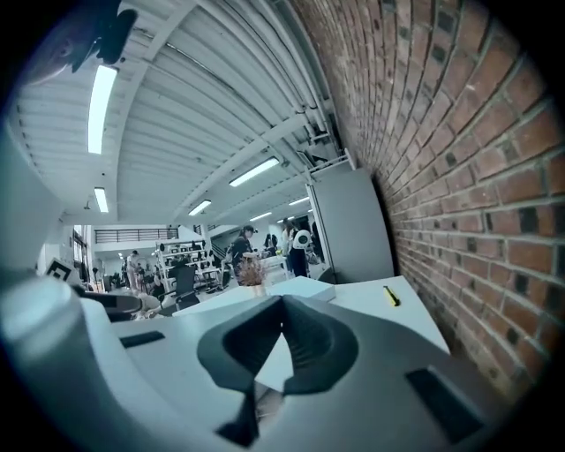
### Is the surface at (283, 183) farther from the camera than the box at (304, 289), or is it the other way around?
The surface at (283, 183).

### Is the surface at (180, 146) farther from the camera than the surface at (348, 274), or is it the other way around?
The surface at (180, 146).

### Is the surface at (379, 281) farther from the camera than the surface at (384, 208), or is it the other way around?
The surface at (384, 208).

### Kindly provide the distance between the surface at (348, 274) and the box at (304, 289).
0.64 m.

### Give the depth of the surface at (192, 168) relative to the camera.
2.37 m.

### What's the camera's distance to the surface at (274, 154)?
2.73 m.

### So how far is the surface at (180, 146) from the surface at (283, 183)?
3.06 m.

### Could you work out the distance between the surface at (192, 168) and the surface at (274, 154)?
1.81 m.

